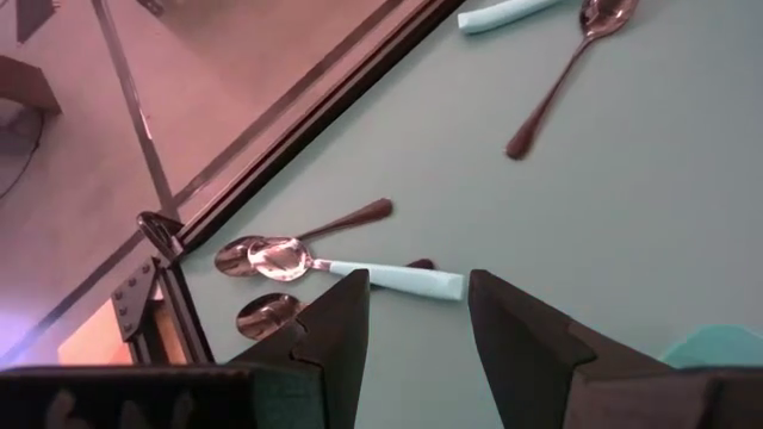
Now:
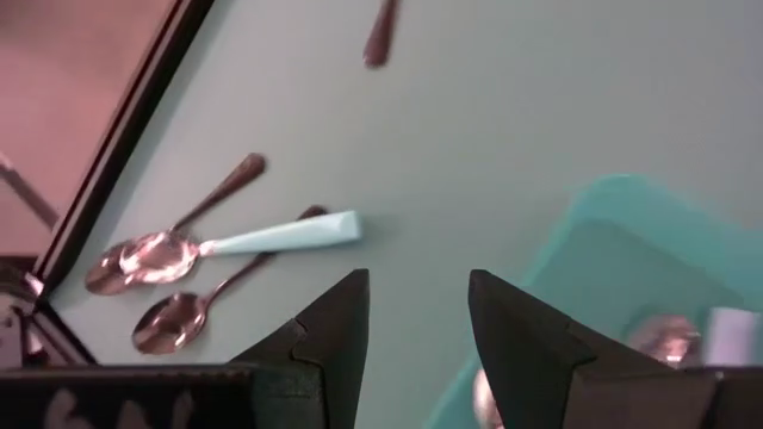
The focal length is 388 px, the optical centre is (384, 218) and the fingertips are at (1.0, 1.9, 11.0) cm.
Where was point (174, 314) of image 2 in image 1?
[280, 309]
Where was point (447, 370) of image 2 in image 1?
out of view
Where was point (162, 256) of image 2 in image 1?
[286, 259]
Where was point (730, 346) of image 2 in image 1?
out of view
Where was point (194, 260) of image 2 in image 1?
[306, 270]
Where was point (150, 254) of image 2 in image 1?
[277, 254]
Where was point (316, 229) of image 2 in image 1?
[424, 280]
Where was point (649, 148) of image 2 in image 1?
out of view
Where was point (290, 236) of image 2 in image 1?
[397, 278]
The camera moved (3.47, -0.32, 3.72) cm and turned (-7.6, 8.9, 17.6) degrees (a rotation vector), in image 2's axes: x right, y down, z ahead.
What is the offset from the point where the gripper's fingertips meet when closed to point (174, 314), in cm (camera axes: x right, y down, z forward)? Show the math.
Same point in image 1: (280, 309)
Lens distortion: small
Corrected for the turn = (280, 309) rotated by (7.6, -8.9, -17.6) degrees = (243, 297)
Parallax in x = 243 − 174 = 69 px
Pixels from centre = 243 − 384 = -141 px
Depth = (focal length × move right − pixels from centre × move ahead) ÷ parallax = (388 × 3.47 − (-141) × 3.72) ÷ 69 = (1346.36 − (-524.52)) ÷ 69 = 1870.88 ÷ 69 = 27.1 cm
Right of the camera ≈ -14.8 cm
Down from the camera ≈ 6.8 cm
Offset = (right, down, depth) − fingertips = (-14.8, 6.8, 27.1) − (1.0, 1.9, 11.0) = (-15.8, 4.9, 16.1) cm
Between the fingers? no
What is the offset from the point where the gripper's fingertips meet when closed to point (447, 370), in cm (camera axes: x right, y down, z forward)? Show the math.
Same point in image 1: out of view, so can't triangulate
Depth ≈ 23.0 cm
Right of the camera = (x − centre x) × depth ÷ focal length = (447 − 384) × 23.0 ÷ 388 = 3.7 cm
Down from the camera = (y − centre y) × depth ÷ focal length = (370 − 218) × 23.0 ÷ 388 = 9.0 cm
Offset = (right, down, depth) − fingertips = (3.7, 9.0, 23.0) − (1.0, 1.9, 11.0) = (2.7, 7.1, 12.0) cm
Between the fingers? no
